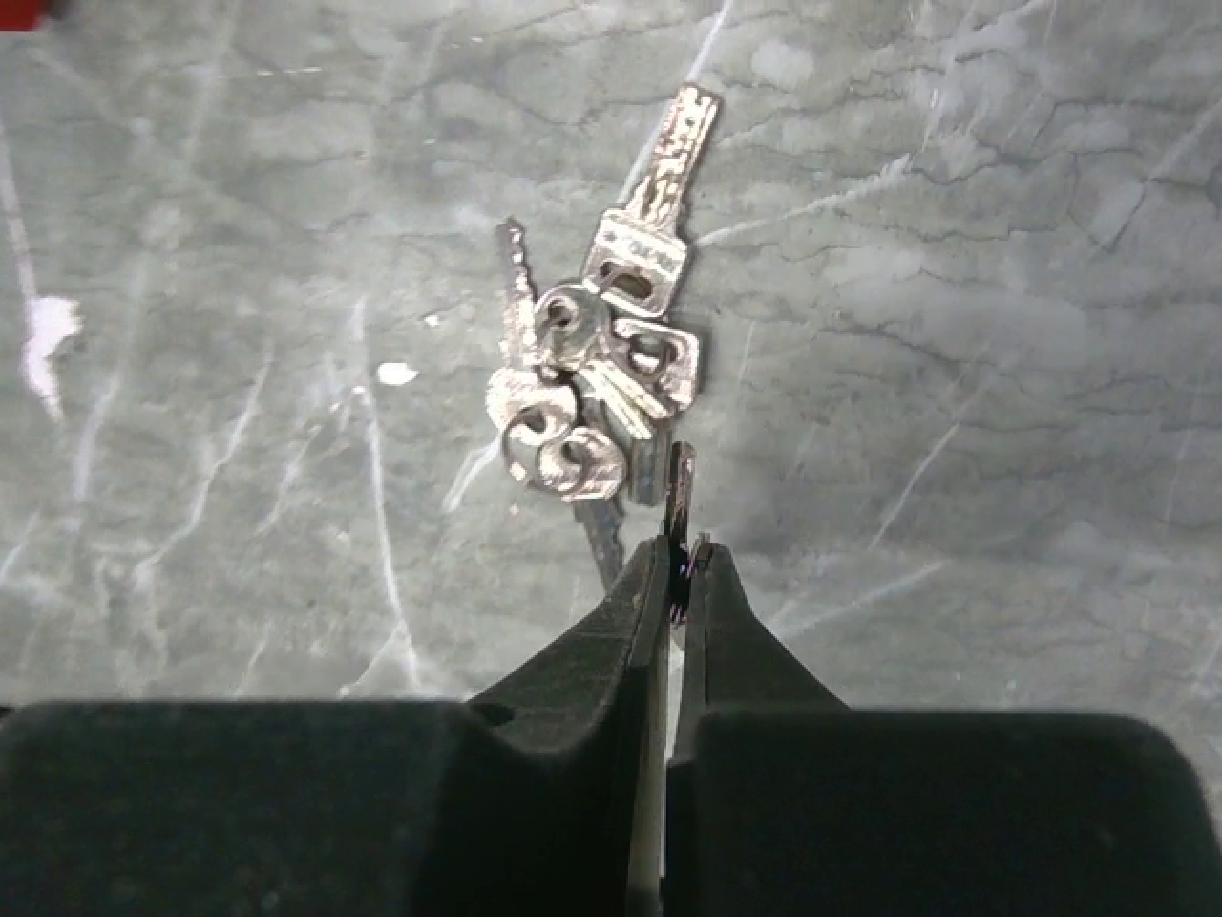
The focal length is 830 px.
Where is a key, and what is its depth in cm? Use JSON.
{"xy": [638, 249], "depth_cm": 15.4}
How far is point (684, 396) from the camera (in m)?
0.165
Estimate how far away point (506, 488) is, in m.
0.182
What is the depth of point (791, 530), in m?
0.176
